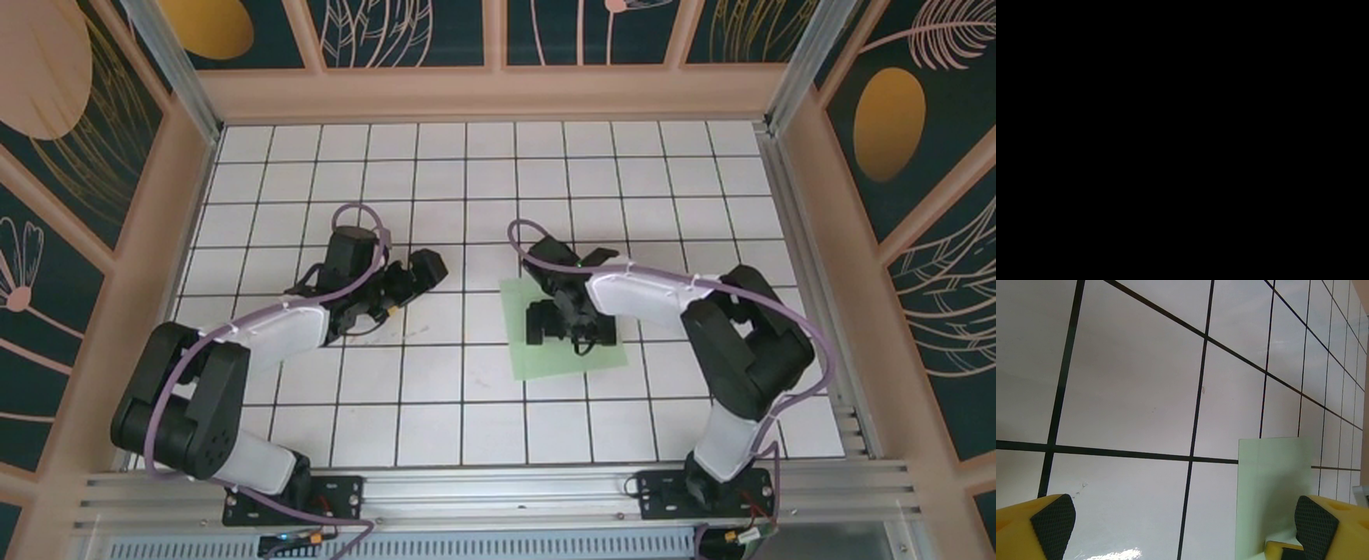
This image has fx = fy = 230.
point (1289, 368) z distance from camera (mm) = 294
depth reading for point (1185, 495) (mm) = 177
the sheet at (1275, 496) distance to camera (mm) = 274
depth at point (1354, 339) (mm) = 517
distance point (1111, 414) to the sheet at (1275, 496) (mm) = 226
